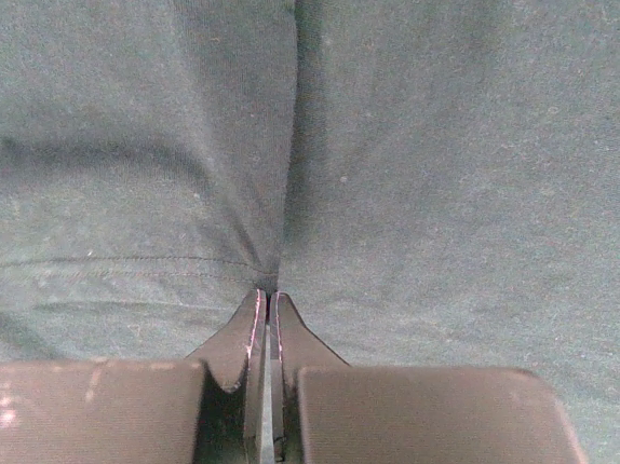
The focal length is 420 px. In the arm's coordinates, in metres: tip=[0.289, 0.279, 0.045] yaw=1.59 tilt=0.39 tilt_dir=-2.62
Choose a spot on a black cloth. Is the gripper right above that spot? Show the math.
Black cloth: pixel (117, 191)
Where the gripper would land: (281, 261)
Gap right in the image ≈ -0.066 m
Gap up in the image ≈ 0.026 m
Image right, in the arm's axes = (cos(yaw), sin(yaw)) = (cos(1.59), sin(1.59)) = (-0.019, 1.000)
Image up, in the arm's axes = (-sin(yaw), cos(yaw)) = (-1.000, -0.019)
Move = gap right × image right + gap up × image up = -0.066 × (-0.019, 1.000) + 0.026 × (-1.000, -0.019) = (-0.025, -0.066) m
Goal = tip + move = (0.289, 0.279) + (-0.025, -0.066) = (0.264, 0.213) m
Length of the move = √((-0.025)² + (-0.066)²) = 0.071 m
Lined up (within 0.02 m)? 0.071 ≥ 0.02, so no
